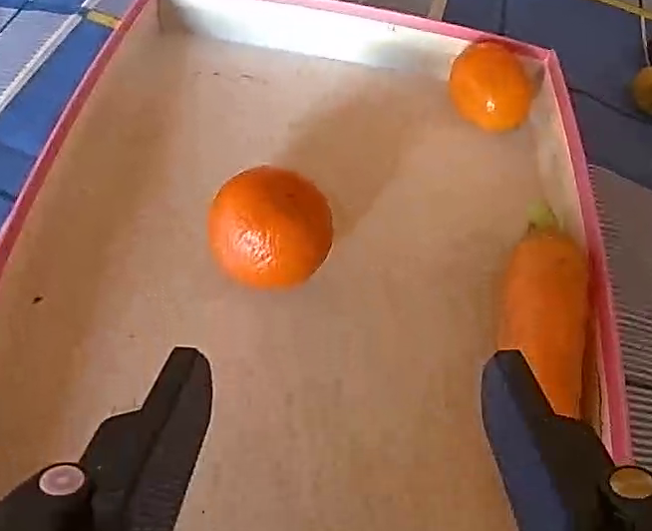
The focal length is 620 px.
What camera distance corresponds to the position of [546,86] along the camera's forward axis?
0.822 feet

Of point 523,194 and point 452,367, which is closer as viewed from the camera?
point 452,367

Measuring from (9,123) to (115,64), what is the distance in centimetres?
5.7

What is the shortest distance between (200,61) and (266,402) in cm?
15.8

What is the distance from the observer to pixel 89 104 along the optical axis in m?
0.211

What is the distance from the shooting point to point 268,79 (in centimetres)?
25.9

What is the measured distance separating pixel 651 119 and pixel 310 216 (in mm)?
214

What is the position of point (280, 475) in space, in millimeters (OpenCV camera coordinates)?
(-13, 62, 173)

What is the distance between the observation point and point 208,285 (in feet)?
0.668

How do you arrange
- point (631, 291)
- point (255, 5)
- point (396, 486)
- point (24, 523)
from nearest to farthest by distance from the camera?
point (24, 523), point (396, 486), point (631, 291), point (255, 5)

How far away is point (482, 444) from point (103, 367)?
4.75 inches

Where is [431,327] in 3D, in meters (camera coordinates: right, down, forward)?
(0.035, 0.021, 0.205)

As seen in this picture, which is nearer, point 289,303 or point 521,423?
point 521,423

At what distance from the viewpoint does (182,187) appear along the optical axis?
8.80 inches

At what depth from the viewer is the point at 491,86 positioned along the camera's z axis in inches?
9.54

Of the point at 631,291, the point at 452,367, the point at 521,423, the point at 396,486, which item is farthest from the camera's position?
the point at 631,291

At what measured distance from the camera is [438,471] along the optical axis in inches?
7.01

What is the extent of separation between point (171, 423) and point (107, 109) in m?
0.166

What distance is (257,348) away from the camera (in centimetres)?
19.4

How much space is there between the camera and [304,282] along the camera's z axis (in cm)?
20.8

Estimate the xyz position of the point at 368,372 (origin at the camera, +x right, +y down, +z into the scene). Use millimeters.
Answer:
(13, 34, 194)

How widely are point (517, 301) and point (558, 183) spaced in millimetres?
66

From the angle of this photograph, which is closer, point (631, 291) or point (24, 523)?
point (24, 523)
